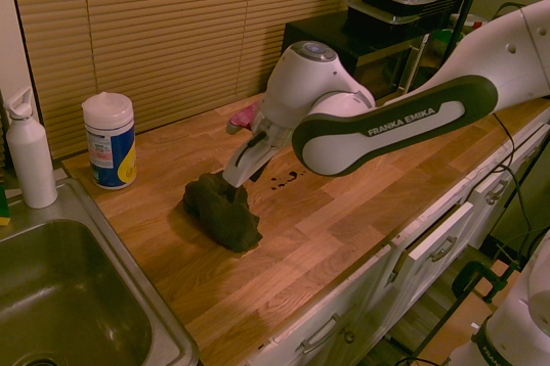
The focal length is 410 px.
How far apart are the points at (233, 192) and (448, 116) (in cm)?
41.0
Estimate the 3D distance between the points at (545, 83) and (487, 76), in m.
0.067
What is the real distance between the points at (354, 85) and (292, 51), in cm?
11.1
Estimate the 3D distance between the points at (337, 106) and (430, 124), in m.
0.128
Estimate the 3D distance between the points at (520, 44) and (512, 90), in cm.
5.4
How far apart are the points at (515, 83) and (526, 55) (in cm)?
3.3
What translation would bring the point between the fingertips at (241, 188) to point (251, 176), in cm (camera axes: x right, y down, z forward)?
2.3, -2.3, 2.5
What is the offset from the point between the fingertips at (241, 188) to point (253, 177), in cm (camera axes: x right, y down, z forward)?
2.7, -2.1, 2.2
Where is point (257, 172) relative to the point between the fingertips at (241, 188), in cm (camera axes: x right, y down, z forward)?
3.5, -3.3, 0.8
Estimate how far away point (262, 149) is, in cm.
69.5
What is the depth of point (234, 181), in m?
0.700
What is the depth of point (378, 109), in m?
0.534
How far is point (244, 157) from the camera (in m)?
0.676
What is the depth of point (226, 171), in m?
0.701
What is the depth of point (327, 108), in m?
0.592
